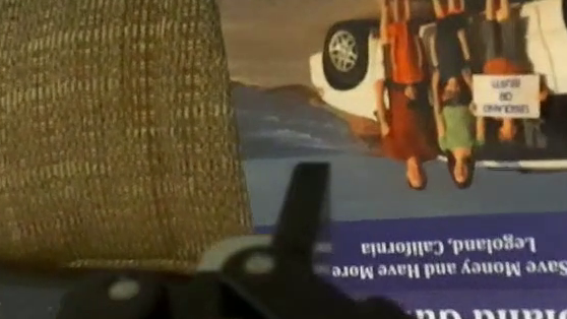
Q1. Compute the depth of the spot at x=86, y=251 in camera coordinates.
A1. The spot at x=86, y=251 sits 0.359 m from the camera.

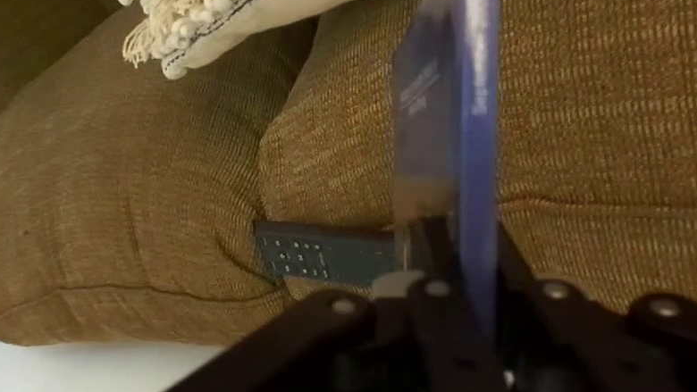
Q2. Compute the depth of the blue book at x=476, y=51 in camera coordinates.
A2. The blue book at x=476, y=51 sits 0.133 m from the camera.

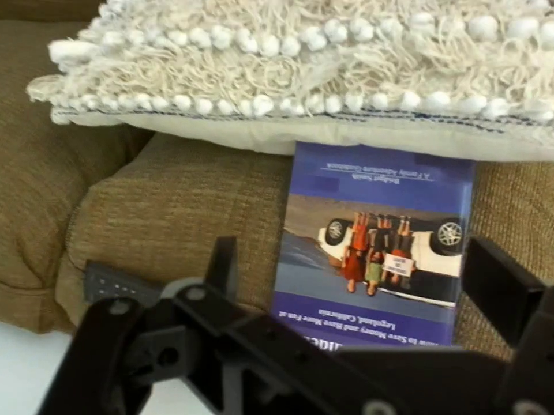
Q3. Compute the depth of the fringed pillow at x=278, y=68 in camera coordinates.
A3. The fringed pillow at x=278, y=68 sits 0.319 m from the camera.

